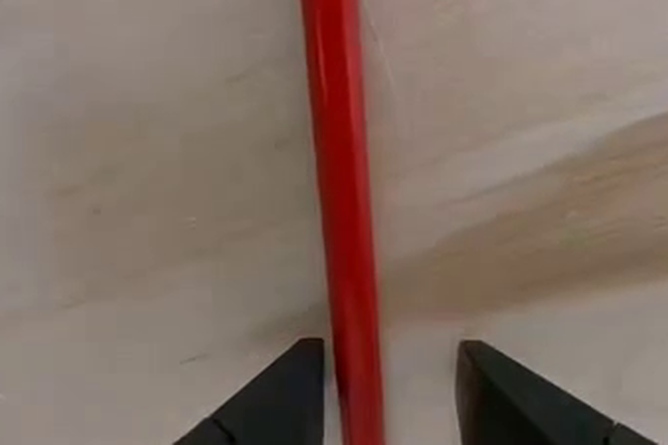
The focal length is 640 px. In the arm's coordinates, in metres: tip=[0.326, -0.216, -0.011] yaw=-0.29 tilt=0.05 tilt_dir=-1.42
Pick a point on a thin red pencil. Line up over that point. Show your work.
Thin red pencil: at (331, 78)
Going straight down, the gripper lands at: (401, 372)
Offset right in the picture ~ -0.012 m
Offset up in the picture ~ 0.050 m
Picture right, in the arm's axes = (cos(yaw), sin(yaw)) = (cos(-0.29), sin(-0.29)) = (0.958, -0.286)
Picture up, in the arm's axes = (-sin(yaw), cos(yaw)) = (0.286, 0.958)
Move = offset right * picture right + offset up * picture up = -0.012 * (0.958, -0.286) + 0.050 * (0.286, 0.958) = (0.003, 0.051) m
Goal = tip + move = (0.326, -0.216) + (0.003, 0.051) = (0.329, -0.165) m
Distance to move = sqrt(0.003**2 + 0.051**2) = 0.051 m
Already lined up (within 0.02 m)? 0.051 >= 0.02, so no
